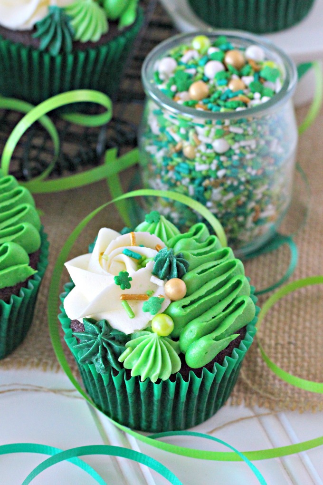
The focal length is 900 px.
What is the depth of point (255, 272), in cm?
39.1
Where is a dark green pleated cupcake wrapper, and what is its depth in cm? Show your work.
Position in the image: (160, 394)
Opposite edges: (83, 383), (230, 393)
Size in the image = √((230 − 83)² + (393 − 383)²) = 147 px
Actual size ≈ 5.2 cm
Distance from the camera = focal length × actual size / size in the image = 900 × 5.2 / 147 = 31.8 cm
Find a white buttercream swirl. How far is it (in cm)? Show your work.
Position in the image: (103, 285)
Opposite edges: (80, 321), (142, 233)
Size in the image = √((142 − 80)² + (321 − 233)²) = 108 px
Actual size ≈ 3.7 cm
Distance from the camera = focal length × actual size / size in the image = 900 × 3.7 / 108 = 30.8 cm
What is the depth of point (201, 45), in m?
0.38
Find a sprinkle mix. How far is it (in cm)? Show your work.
Position in the image: (220, 144)
Opposite edges: (200, 37), (243, 247)
Size in the image = √((243 − 200)² + (247 − 37)²) = 214 px
Actual size ≈ 8.8 cm
Distance from the camera = focal length × actual size / size in the image = 900 × 8.8 / 214 = 37.0 cm
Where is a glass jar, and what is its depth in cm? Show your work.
Position in the image: (222, 150)
Opposite edges: (172, 38), (263, 244)
Size in the image = √((263 − 172)² + (244 − 38)²) = 225 px
Actual size ≈ 9.1 cm
Distance from the camera = focal length × actual size / size in the image = 900 × 9.1 / 225 = 36.4 cm
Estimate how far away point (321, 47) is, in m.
0.43
